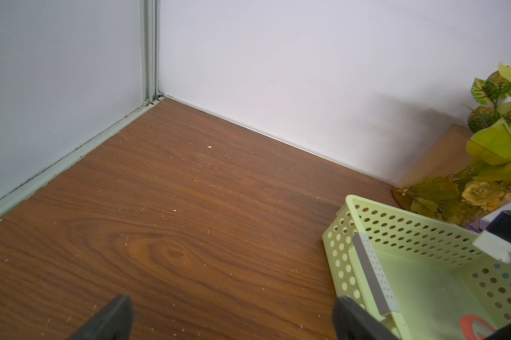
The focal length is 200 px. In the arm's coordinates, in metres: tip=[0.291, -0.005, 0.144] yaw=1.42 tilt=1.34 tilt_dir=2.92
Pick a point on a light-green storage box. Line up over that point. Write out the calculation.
Light-green storage box: at (446, 283)
Going straight down, the gripper lands: below the picture
Offset right in the picture ≈ 0.416 m
Offset up in the picture ≈ 0.117 m
Picture right, in the arm's axes = (cos(yaw), sin(yaw)) = (cos(1.42), sin(1.42)) = (0.150, 0.989)
Picture up, in the arm's axes = (-sin(yaw), cos(yaw)) = (-0.989, 0.150)
Move = offset right × picture right + offset up × picture up = 0.416 × (0.150, 0.989) + 0.117 × (-0.989, 0.150) = (-0.053, 0.429) m
Target = tip + move = (0.291, -0.005) + (-0.053, 0.429) = (0.238, 0.424) m
Length of the move = √((-0.053)² + 0.429²) = 0.432 m
Lined up before the move (within 0.02 m)? 0.432 ≥ 0.02, so no
